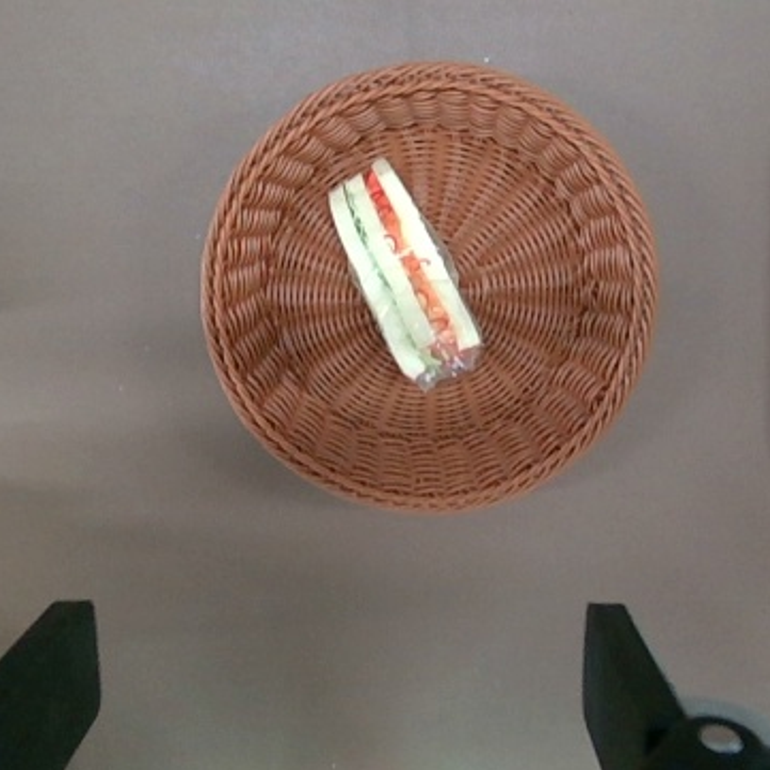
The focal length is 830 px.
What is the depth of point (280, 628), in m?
0.648
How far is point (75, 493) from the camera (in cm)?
61.8
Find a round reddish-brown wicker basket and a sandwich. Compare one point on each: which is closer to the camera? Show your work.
Round reddish-brown wicker basket: at (276, 382), depth ~ 57.0 cm
Sandwich: at (406, 276), depth ~ 48.3 cm
Comparison: 48.3 < 57.0
Closer to the camera: sandwich
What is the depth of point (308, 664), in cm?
65.7
